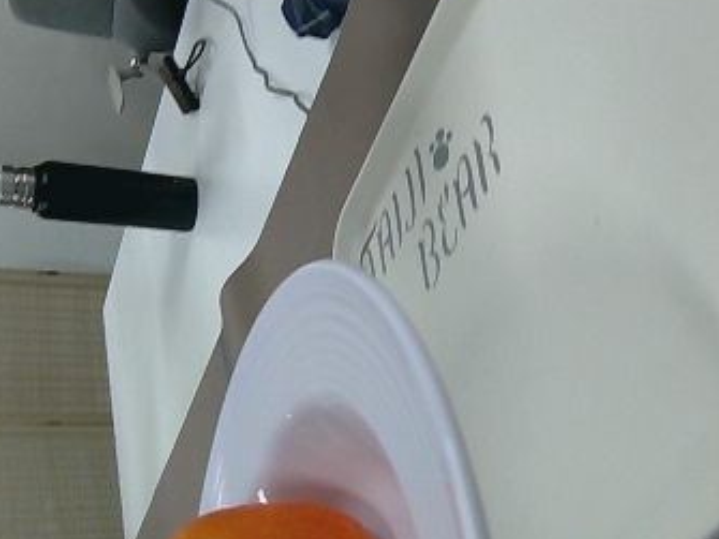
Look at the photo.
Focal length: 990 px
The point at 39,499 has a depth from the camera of 2022 mm.
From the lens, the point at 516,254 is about 398 mm away.
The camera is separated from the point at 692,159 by 312 mm.
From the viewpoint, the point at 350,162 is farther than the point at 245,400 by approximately 291 mm.
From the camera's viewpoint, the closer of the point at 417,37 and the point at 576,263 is the point at 576,263.
